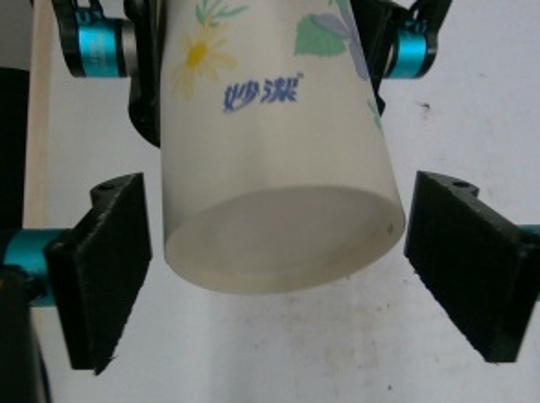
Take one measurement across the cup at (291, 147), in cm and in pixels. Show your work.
True span ~ 5.6 cm
Edge pixels: (161, 147), (386, 147)
Span in the image = 386 - 161 = 225 px
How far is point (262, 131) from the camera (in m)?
0.09
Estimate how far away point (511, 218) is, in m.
0.27
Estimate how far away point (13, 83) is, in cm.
42.8
